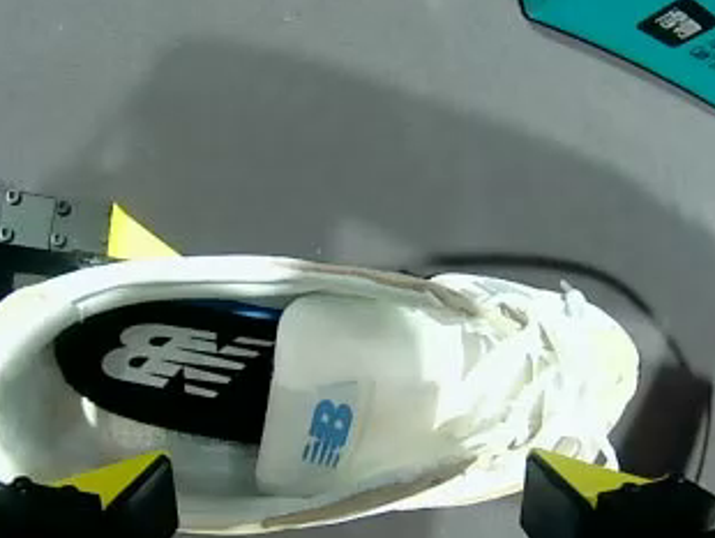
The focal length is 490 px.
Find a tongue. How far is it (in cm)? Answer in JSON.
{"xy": [367, 370], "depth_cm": 13.6}
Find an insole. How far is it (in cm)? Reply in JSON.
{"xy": [183, 365], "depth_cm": 16.8}
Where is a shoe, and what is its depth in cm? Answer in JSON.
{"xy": [310, 393], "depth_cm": 13.0}
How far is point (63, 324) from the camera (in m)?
0.11
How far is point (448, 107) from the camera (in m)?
0.27
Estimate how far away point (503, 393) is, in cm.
16.1
